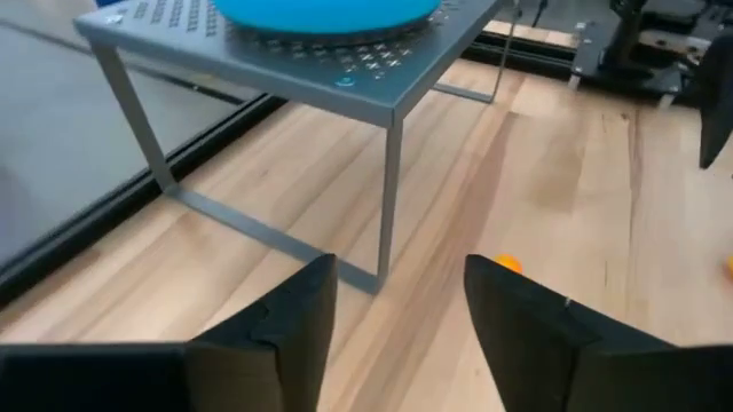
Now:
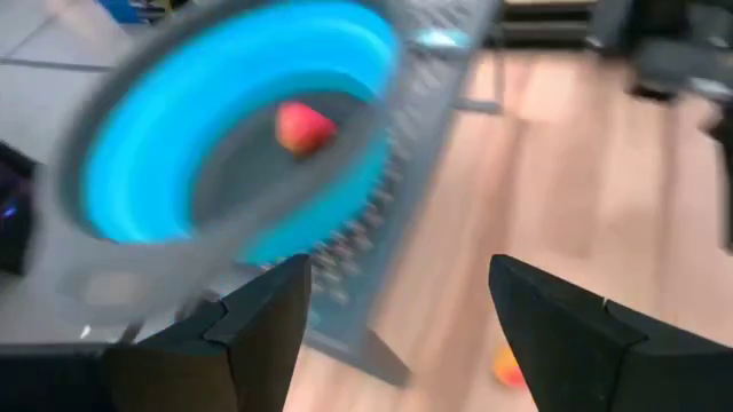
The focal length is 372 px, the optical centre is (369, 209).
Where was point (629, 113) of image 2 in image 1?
[603, 123]
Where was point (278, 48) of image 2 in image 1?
out of view
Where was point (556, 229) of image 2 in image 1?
[539, 189]
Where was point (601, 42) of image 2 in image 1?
[582, 72]
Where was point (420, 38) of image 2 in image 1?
out of view
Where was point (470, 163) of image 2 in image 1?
[461, 131]
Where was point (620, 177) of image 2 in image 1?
[595, 164]
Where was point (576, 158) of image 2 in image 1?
[558, 144]
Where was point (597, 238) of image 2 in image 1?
[576, 201]
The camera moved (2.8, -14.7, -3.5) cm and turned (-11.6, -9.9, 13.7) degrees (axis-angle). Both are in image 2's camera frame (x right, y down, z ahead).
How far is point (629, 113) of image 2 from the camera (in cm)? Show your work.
Match in image 1: (603, 123)
Lens distortion: small
With the camera's turn undone = (603, 123) rotated by (11.6, 9.9, -13.7) degrees = (688, -58)
Disparity in y = -58 − 113 = -171 px
Pixels from centre = -58 − 209 = -267 px
Depth = (focal length × move down − pixels from centre × move ahead) / disparity = (372 × (-14.7) − (-267) × (-3.5)) / (-171) = (-5468.4 − 934.5) / (-171) = -6402.9 / (-171) = 37.4 cm
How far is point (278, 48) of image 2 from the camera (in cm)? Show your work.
Match in image 1: out of view, so can't triangulate
Estimated depth ≈ 25.4 cm
